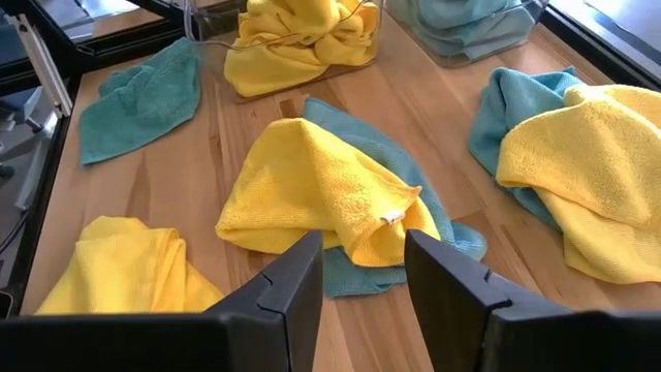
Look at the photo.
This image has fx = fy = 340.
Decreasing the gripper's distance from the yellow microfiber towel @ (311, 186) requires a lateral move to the left.
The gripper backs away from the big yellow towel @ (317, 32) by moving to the right.
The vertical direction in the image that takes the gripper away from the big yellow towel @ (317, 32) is down.
